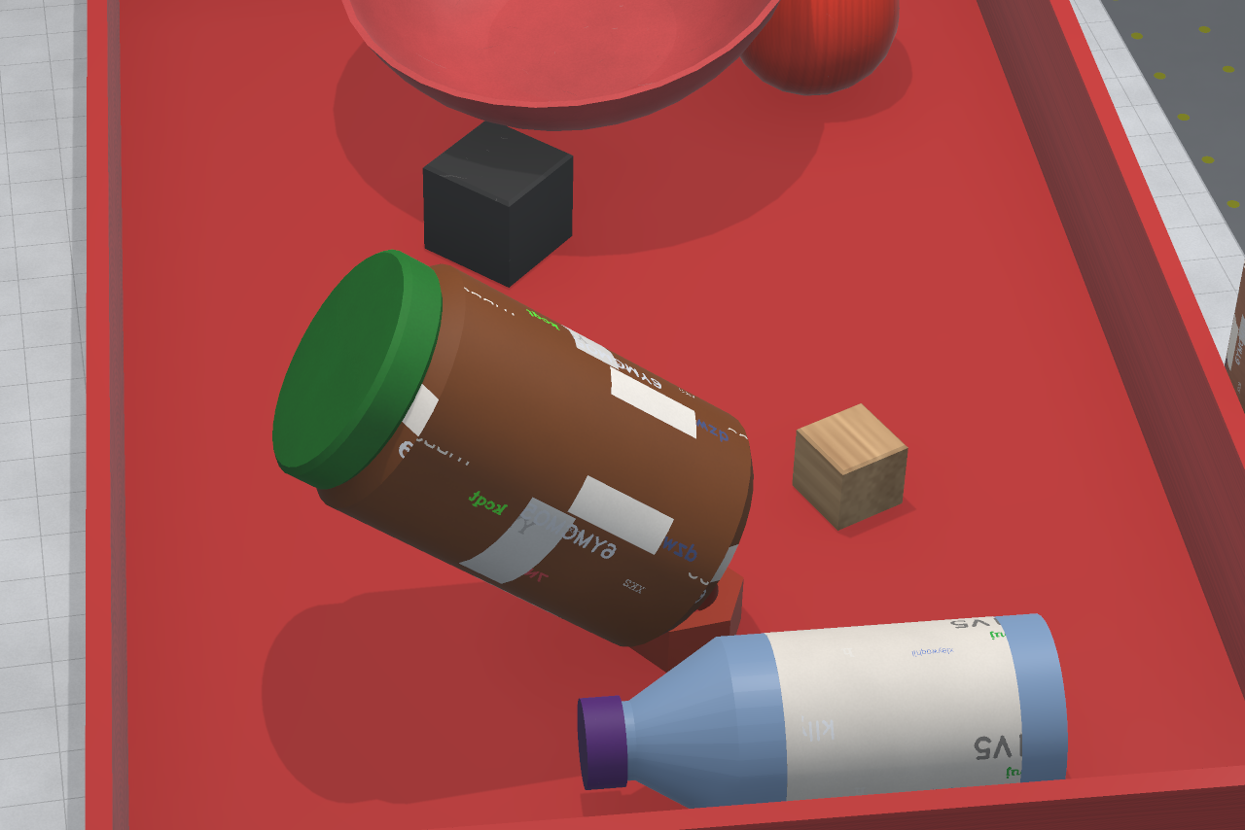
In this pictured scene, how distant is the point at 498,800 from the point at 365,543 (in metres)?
0.135

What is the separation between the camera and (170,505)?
116.2 cm

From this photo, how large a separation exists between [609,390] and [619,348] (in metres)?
0.210

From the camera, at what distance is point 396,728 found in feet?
3.541

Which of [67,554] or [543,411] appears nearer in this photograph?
[543,411]

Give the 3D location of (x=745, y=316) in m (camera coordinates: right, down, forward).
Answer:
(0.049, -0.039, 1.255)

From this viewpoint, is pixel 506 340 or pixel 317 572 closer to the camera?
pixel 506 340

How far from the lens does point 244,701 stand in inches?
42.82

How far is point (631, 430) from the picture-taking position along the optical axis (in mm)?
1027

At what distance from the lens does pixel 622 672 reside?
110.3 centimetres

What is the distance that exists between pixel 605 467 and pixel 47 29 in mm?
494

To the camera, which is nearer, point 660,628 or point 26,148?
point 660,628

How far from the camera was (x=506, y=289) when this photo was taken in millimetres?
1265

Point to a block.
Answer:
(849, 466)

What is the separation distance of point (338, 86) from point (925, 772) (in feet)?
1.604

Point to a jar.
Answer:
(514,448)

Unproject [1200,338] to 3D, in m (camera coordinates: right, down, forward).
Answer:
(0.207, -0.027, 1.136)

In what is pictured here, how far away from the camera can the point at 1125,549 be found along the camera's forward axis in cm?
115.7

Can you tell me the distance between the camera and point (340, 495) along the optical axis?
1.016m
